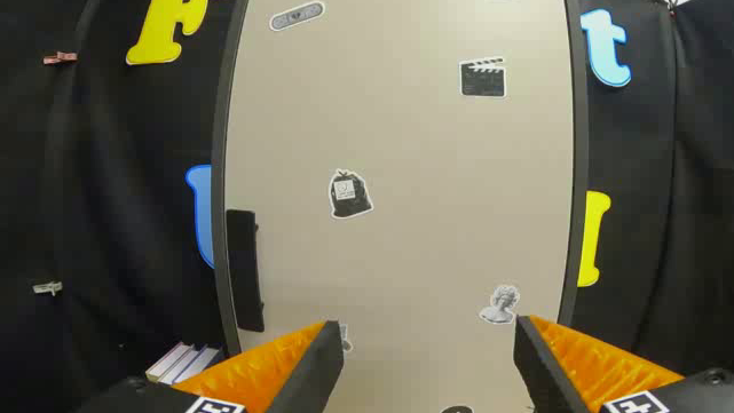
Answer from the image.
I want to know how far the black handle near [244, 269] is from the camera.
~38.5 cm.
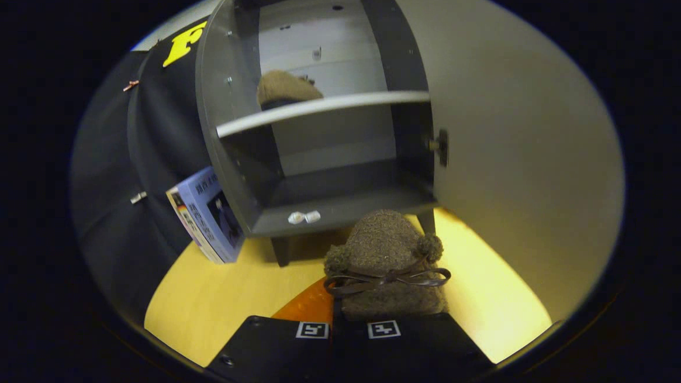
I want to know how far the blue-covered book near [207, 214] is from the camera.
~36.4 cm.
